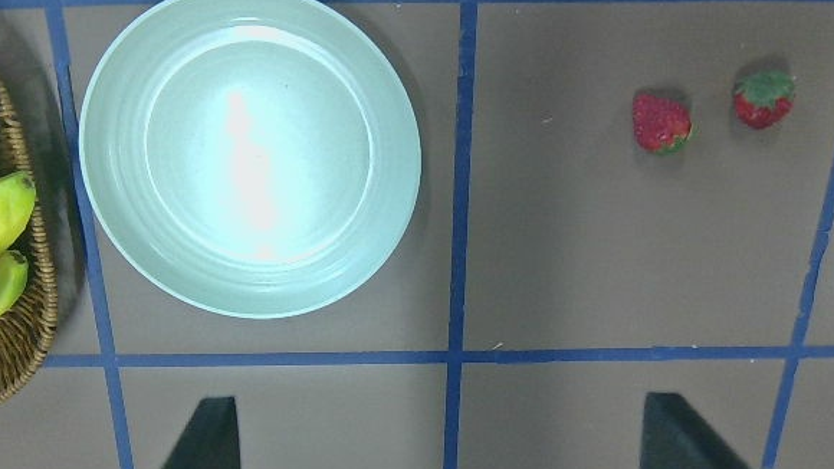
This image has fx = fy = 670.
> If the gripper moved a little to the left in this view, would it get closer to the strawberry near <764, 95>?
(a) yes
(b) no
b
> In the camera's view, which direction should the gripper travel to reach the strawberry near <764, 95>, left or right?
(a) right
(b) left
a
